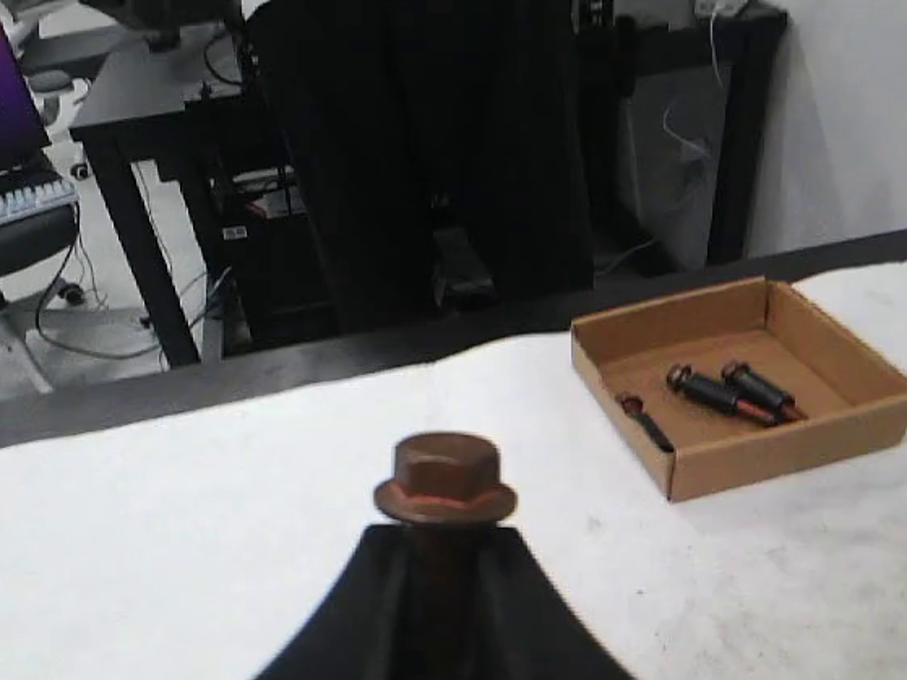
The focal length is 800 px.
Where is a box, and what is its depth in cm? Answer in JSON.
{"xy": [865, 426], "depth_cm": 46.1}
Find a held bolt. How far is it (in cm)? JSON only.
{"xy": [445, 482], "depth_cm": 10.8}
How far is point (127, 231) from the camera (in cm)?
131.7
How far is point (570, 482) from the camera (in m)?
0.483
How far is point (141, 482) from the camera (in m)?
0.525
